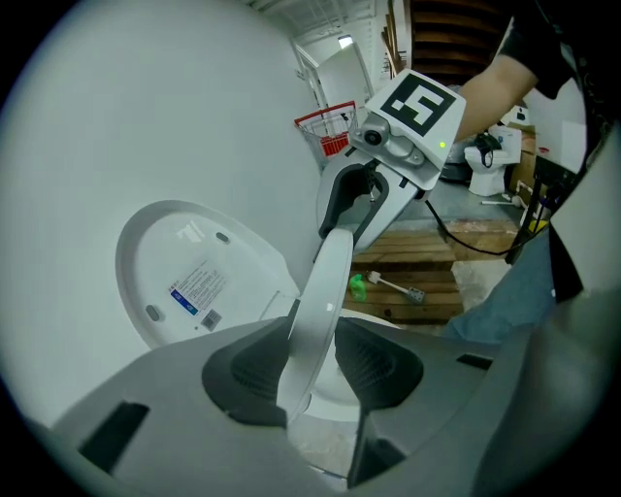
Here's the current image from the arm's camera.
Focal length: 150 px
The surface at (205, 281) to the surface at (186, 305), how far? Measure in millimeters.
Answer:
79 millimetres
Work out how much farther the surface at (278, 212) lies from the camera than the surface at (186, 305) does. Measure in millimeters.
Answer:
491 millimetres
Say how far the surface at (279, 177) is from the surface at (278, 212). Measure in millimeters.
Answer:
209 millimetres
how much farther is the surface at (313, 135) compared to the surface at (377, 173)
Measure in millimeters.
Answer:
954 millimetres
